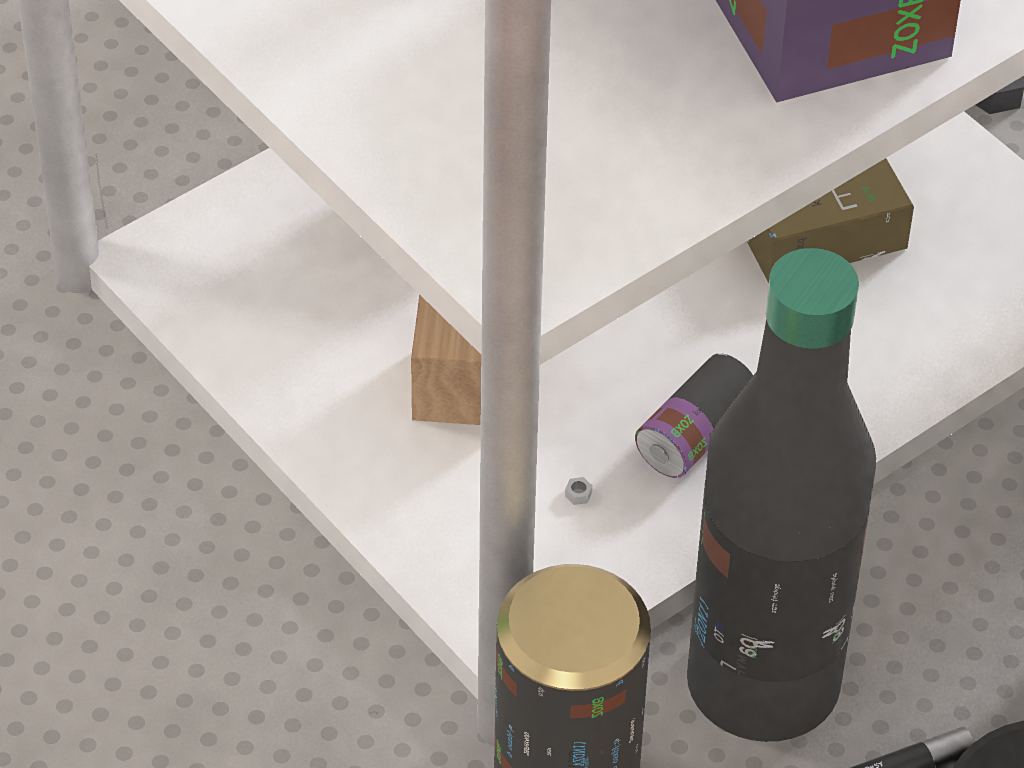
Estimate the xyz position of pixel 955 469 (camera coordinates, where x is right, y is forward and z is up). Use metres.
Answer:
(0.181, 1.345, -0.035)

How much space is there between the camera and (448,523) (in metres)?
1.304

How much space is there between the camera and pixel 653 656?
1.283 metres

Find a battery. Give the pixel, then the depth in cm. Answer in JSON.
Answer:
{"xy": [691, 416], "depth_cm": 130.9}

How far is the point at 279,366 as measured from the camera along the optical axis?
135.5 centimetres

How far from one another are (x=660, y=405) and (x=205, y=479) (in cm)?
18.8

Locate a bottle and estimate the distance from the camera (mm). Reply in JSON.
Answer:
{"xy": [784, 516], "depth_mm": 1151}

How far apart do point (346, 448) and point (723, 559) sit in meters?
0.205

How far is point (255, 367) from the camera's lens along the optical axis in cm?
135.5

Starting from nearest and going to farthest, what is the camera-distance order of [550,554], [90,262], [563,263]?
[563,263]
[550,554]
[90,262]

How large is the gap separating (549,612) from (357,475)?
0.680ft

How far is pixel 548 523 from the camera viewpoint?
4.282 ft

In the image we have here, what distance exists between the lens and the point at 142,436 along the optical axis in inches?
53.15

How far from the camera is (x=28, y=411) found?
1.358m

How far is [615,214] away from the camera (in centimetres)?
113.3

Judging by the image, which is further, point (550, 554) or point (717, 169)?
point (550, 554)

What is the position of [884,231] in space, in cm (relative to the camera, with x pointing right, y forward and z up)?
(15.7, 138.7, 6.4)

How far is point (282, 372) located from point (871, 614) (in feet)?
0.856

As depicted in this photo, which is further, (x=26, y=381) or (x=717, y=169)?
(x=26, y=381)
